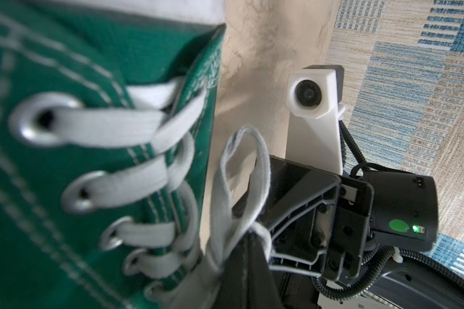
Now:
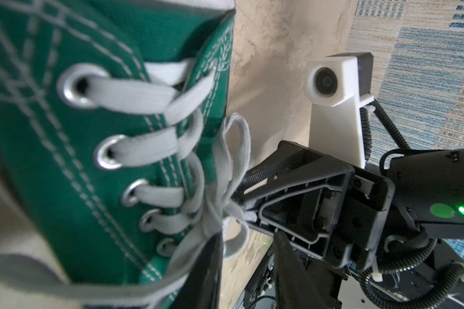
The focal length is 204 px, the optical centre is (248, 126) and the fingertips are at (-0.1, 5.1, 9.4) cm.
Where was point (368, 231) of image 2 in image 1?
[359, 237]
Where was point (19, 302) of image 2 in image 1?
out of view
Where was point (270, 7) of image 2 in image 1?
[257, 19]
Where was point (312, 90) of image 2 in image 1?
[293, 102]
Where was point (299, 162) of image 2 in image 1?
[285, 178]
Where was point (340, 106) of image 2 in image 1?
[322, 118]
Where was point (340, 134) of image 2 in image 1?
[322, 145]
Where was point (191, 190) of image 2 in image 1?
[183, 224]
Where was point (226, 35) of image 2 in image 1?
[217, 51]
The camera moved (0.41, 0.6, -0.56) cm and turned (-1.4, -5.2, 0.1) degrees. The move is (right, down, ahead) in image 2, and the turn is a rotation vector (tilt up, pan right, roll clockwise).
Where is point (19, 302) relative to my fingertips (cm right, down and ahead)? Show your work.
In image 1: out of view, so can't triangulate
Estimated depth ≈ 7.9 cm
Right of the camera ≈ -8.8 cm
Down from the camera ≈ 6.4 cm
Offset = (right, down, depth) - fingertips = (-8.8, 6.4, 7.9) - (-0.1, 5.1, 9.4) = (-8.7, 1.3, -1.5) cm
Would closing now pinch that exact spot? no
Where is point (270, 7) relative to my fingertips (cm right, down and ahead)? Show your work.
In image 1: (257, 19)
Lens distortion: small
Corrected for the turn = (257, 19) rotated by (1.4, 5.2, -0.1) degrees = (276, 12)
Disparity in x = 276 - 270 = 6 px, too small to triangulate
Estimated depth ≈ 16.5 cm
Right of the camera ≈ 1.8 cm
Down from the camera ≈ -9.1 cm
Offset = (right, down, depth) - fingertips = (1.8, -9.1, 16.5) - (-0.1, 5.1, 9.4) = (1.9, -14.2, 7.1) cm
Would closing now pinch that exact spot? no
